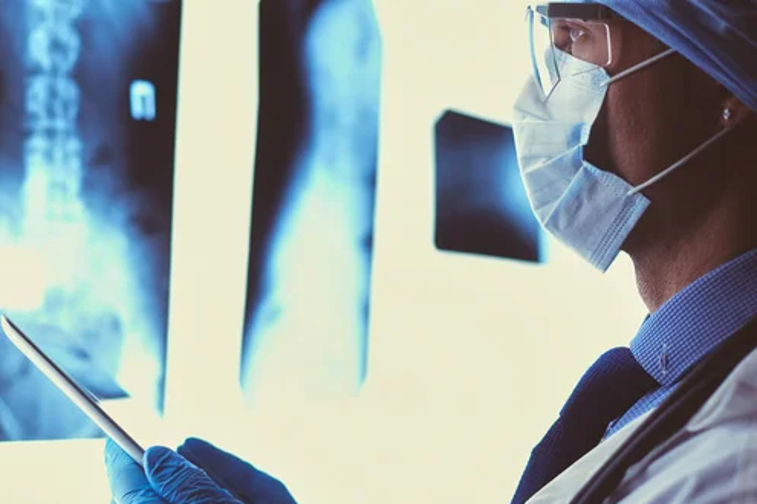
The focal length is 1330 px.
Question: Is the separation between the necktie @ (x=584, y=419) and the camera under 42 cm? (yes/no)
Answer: No

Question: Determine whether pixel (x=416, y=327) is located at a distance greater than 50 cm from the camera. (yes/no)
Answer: Yes

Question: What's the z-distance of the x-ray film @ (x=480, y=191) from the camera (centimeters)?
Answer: About 114.7 cm

